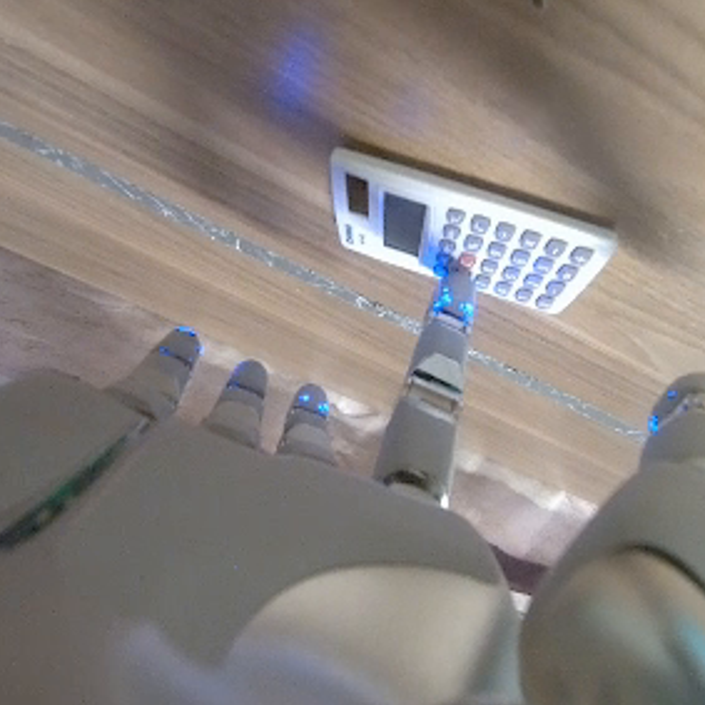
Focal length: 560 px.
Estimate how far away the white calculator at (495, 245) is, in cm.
17.6
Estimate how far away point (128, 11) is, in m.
0.15
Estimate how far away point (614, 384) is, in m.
0.27
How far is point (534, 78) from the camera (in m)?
0.12
